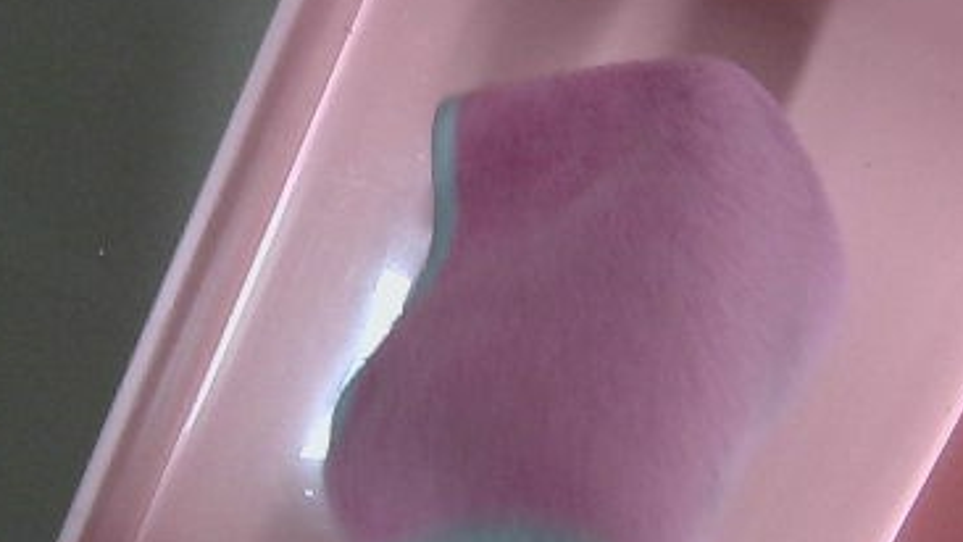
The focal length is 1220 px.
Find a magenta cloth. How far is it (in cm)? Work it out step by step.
Location: (630, 290)
Edges: (355, 375), (718, 499)
Apparent size = sqrt((718 - 355)^2 + (499 - 375)^2) = 384 px
Real size: about 6.4 cm
Distance from the camera = focal length * real size / apparent size = 1220 * 6.4 / 384 = 20.3 cm
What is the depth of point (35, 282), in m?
0.34
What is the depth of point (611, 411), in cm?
17.8
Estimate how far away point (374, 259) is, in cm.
35.0
